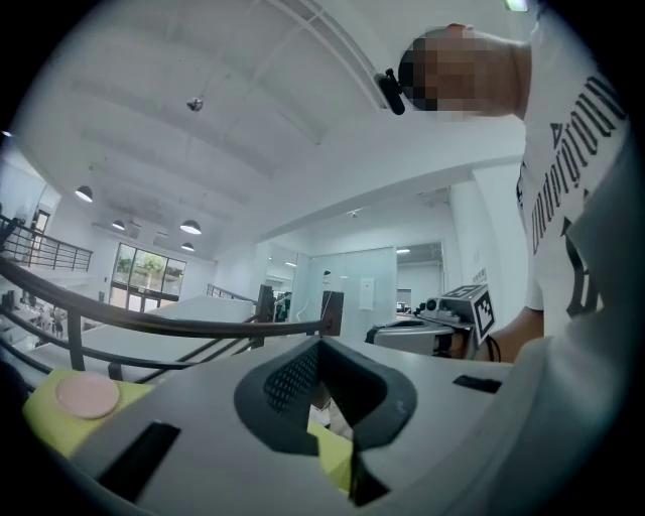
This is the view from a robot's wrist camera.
Guess how far point <444, 259> is from the lens. Round it.
About 226 centimetres from the camera.
What's the depth to point <312, 276>? Round it.
That's 412 centimetres.
Which of point <224, 197> and point <443, 257> is at the greater distance from the camera?
Point <224, 197>, by depth.
